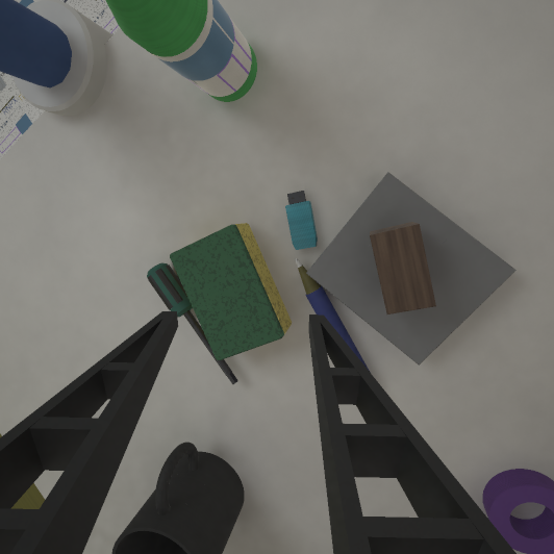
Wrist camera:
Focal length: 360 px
The spot at x=287, y=54 is how far from the camera (centimetres)?
About 28.1 cm from the camera.
What is the Euclidean distance between the spot at x=287, y=54 and the spot at x=79, y=323 (centimetres)?
Close to 32.3 cm.
How far does the bottle near x=185, y=32 sit from the block near x=402, y=268 (centimetres)?
About 18.3 cm, straight-line.
Camera distance of the screwdriver near x=181, y=304 (centimetres)?
The screwdriver near x=181, y=304 sits about 32.0 cm away.
